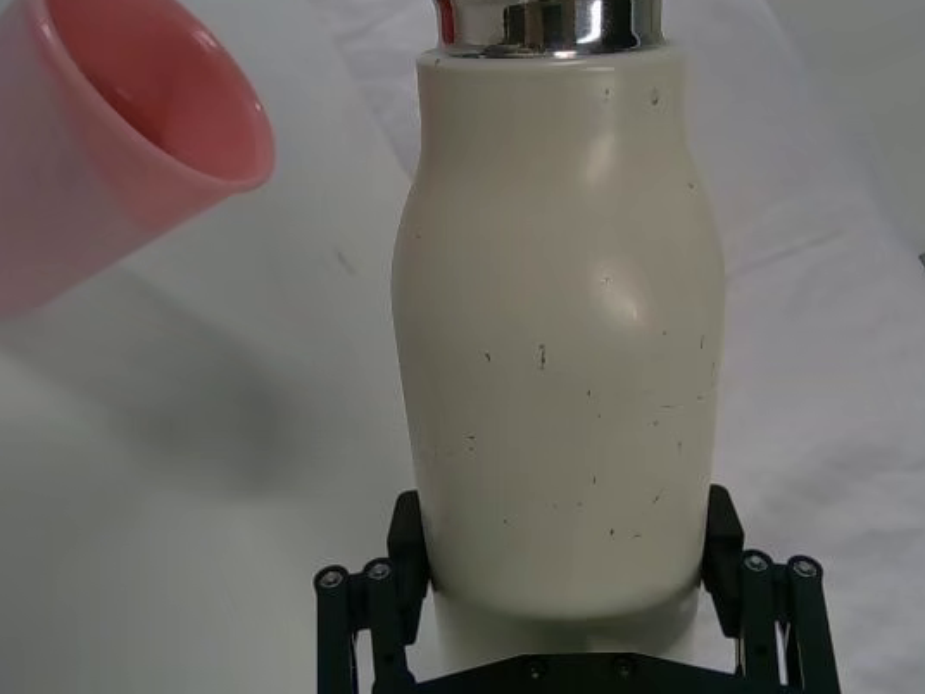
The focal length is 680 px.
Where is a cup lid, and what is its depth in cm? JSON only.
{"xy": [109, 125], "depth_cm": 13.9}
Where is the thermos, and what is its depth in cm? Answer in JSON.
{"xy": [566, 351], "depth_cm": 11.3}
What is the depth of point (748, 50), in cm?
53.1
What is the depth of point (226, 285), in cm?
28.3
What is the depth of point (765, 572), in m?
0.145
